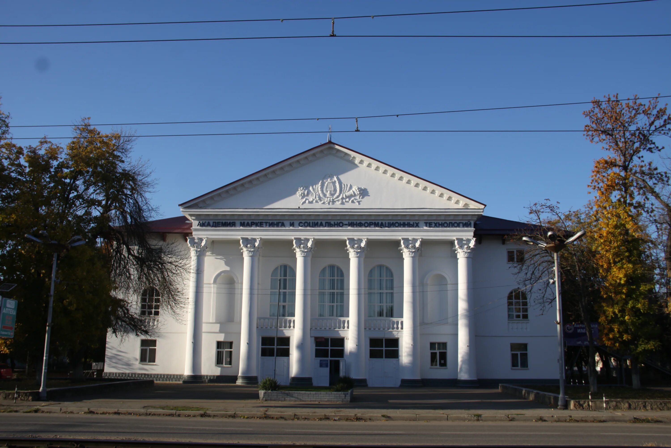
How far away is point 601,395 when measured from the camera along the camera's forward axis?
25.4 metres

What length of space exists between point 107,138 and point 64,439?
20167 mm

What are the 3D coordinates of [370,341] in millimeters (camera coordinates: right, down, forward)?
(2202, 7395, 35906)

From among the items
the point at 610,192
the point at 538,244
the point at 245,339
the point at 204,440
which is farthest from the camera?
the point at 245,339

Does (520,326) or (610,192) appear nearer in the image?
(610,192)

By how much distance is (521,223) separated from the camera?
38344 millimetres

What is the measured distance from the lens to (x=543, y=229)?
93.9ft

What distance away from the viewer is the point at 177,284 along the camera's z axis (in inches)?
1423

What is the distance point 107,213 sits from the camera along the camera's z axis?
29609 mm

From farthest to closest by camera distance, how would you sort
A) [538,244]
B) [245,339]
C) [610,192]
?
1. [245,339]
2. [610,192]
3. [538,244]

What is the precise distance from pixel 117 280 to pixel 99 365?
20.4 metres

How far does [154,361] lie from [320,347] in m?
11.0

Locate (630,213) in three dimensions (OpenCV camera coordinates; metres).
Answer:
(13.82, -0.50, 26.77)

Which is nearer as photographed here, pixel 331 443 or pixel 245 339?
pixel 331 443

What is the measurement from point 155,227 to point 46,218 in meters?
12.7

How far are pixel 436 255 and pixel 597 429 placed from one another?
20.6 m

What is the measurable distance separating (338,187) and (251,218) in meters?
5.84

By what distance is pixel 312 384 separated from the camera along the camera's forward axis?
113 ft

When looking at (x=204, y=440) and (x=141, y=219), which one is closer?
(x=204, y=440)

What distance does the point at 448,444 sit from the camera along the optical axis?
1316cm

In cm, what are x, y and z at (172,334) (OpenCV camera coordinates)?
(-1063, 718, 3719)

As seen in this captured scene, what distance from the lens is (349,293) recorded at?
3638 cm

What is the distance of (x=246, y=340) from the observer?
34406 mm
